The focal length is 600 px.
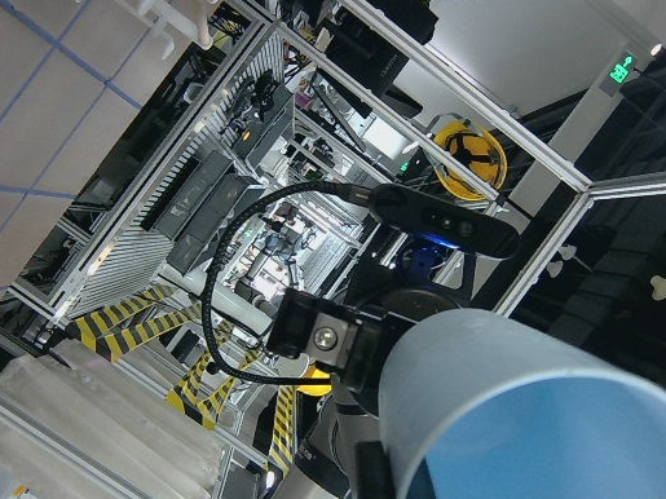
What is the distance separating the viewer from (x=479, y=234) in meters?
0.336

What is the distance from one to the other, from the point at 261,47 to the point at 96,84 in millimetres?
945

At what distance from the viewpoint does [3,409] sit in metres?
1.331

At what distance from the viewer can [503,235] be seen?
336mm

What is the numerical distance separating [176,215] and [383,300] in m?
1.764

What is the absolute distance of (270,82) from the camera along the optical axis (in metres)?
2.263

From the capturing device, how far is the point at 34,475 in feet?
7.243

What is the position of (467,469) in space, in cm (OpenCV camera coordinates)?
(4.6, 7.5, 20.3)

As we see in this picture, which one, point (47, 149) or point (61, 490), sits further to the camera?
point (61, 490)

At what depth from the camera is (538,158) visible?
1.348 m

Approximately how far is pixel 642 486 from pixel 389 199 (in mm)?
213

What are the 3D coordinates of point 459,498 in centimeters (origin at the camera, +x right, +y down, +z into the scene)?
(4.1, 8.1, 19.4)

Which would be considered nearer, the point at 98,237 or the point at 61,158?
the point at 61,158

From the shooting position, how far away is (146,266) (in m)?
2.544

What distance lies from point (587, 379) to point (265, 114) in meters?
2.325

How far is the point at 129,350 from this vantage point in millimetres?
2052

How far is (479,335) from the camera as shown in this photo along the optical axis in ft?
0.543

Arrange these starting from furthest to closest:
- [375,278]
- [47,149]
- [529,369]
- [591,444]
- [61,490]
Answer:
[61,490]
[47,149]
[375,278]
[591,444]
[529,369]

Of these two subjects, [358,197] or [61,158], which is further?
[61,158]

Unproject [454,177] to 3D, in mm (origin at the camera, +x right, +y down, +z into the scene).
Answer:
(446, -263, 2203)

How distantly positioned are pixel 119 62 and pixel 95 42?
4.90 inches

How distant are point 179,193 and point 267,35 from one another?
22.70 inches

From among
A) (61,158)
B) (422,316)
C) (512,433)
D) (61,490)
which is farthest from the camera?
(61,490)
